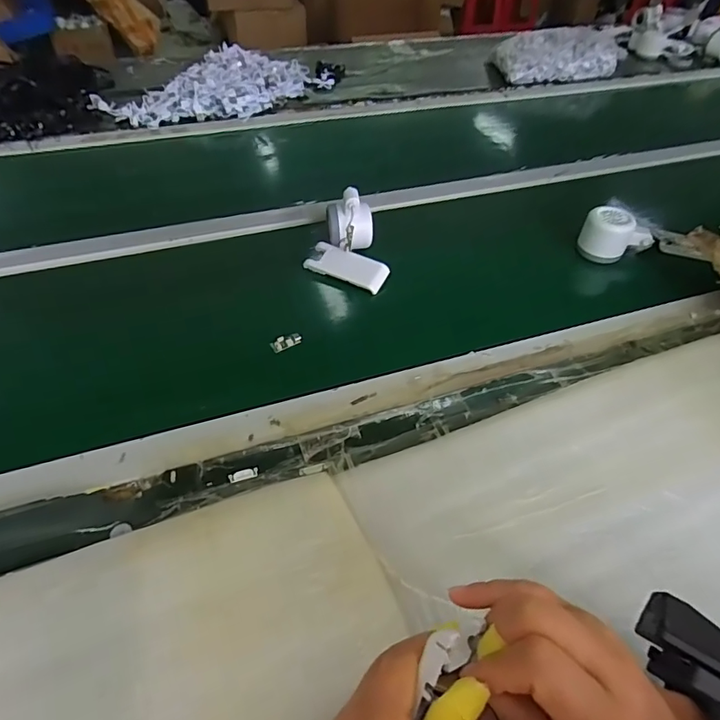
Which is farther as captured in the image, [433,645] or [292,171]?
[292,171]

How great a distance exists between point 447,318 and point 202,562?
52.8 centimetres

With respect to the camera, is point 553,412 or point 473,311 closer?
point 553,412

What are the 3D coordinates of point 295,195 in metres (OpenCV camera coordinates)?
(-0.133, -0.339, 0.998)

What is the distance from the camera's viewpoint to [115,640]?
12.46 inches

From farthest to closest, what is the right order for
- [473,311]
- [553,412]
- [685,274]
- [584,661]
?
[473,311], [685,274], [553,412], [584,661]

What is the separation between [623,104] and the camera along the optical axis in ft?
4.227

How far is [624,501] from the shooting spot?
0.390 meters

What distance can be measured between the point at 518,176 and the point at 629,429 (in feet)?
1.809

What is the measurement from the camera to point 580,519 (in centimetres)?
38.6

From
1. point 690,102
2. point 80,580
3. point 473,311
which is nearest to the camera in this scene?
point 80,580

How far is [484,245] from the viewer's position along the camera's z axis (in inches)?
27.32

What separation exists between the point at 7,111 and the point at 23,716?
3.210 feet

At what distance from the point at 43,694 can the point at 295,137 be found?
92.2 cm

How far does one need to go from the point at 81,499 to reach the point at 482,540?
0.316 meters

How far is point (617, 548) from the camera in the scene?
0.372m

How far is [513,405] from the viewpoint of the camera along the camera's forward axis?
0.460 m

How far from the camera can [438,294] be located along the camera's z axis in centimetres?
76.1

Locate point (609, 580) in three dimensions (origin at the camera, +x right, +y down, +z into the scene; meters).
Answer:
(0.186, 0.164, 0.360)

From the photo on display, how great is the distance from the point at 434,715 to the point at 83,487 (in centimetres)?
31.6

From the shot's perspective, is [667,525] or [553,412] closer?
[667,525]

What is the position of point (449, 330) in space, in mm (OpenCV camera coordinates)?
(141, -47, 761)

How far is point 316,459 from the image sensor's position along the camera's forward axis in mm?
417
